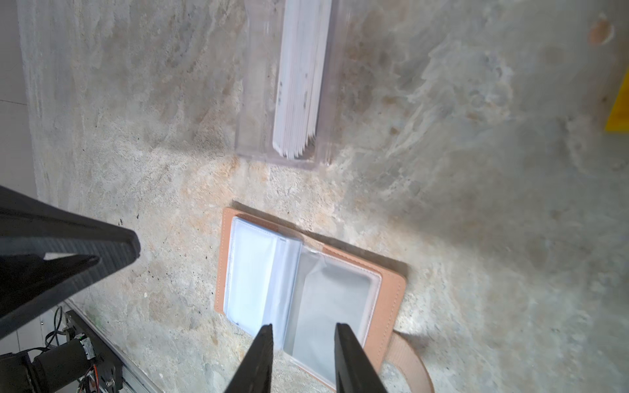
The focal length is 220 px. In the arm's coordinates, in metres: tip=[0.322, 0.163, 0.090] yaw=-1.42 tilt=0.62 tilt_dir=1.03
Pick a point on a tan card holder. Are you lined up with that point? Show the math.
Tan card holder: at (381, 283)
Going straight down, the gripper lands at: (349, 279)
Gap right in the image ~ 0.021 m
Gap up in the image ~ 0.001 m
Image right, in the arm's axes = (cos(yaw), sin(yaw)) = (cos(-1.42), sin(-1.42)) = (0.150, -0.989)
Image up, in the arm's axes = (-sin(yaw), cos(yaw)) = (0.989, 0.150)
Move = gap right * image right + gap up * image up = 0.021 * (0.150, -0.989) + 0.001 * (0.989, 0.150) = (0.004, -0.021) m
New position = tip + move = (0.322, 0.163) + (0.004, -0.021) = (0.326, 0.142) m
Length of the move = sqrt(0.004**2 + (-0.021)**2) = 0.021 m
Lined up (within 0.02 m)? 0.021 >= 0.02, so no
